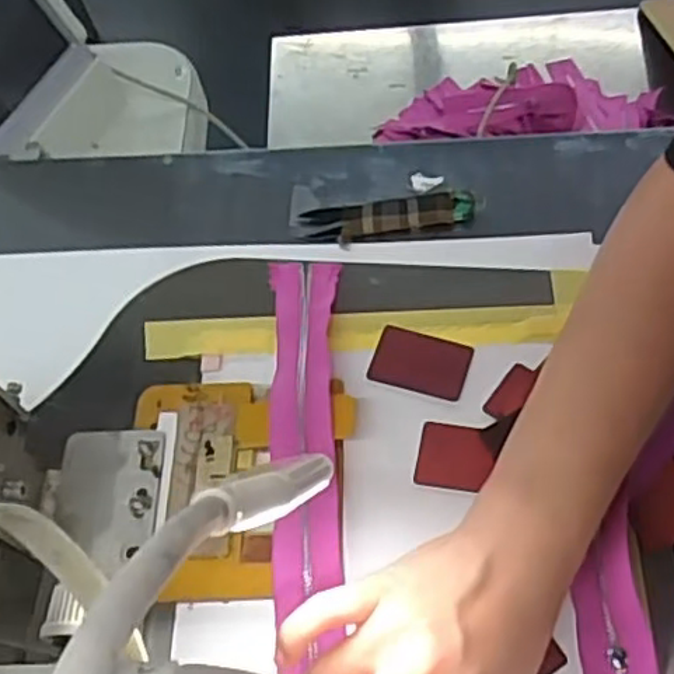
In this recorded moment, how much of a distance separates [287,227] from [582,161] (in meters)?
0.189

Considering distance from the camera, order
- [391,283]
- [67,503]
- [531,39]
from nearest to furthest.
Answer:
1. [67,503]
2. [391,283]
3. [531,39]

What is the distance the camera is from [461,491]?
1.340 feet

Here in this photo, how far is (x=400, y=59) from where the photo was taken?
3.179 ft

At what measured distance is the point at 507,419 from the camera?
1.383 feet

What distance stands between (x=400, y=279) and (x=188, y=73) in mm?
384

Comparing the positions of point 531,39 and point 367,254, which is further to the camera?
point 531,39

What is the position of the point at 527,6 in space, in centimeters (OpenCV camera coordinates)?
(58.6, -101.3, 251.2)

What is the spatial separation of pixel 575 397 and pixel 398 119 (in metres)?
0.595

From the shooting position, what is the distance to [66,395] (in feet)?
1.522

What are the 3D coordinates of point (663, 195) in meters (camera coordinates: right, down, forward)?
(0.154, -0.067, 0.379)

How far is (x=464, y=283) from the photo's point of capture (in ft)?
1.551

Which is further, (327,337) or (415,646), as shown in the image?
(327,337)

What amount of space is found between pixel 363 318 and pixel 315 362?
3.9cm

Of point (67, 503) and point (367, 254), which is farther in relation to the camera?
point (367, 254)

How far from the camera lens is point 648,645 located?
356 mm

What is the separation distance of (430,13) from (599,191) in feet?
6.529

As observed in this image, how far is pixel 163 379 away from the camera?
465 mm

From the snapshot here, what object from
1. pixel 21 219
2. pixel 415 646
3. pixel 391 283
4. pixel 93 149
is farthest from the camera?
pixel 93 149

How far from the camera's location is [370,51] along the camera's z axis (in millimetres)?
973

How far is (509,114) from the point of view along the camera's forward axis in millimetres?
816

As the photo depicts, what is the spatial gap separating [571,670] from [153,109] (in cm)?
58.4

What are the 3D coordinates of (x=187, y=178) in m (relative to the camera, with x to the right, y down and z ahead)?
(-0.093, -0.100, 0.537)
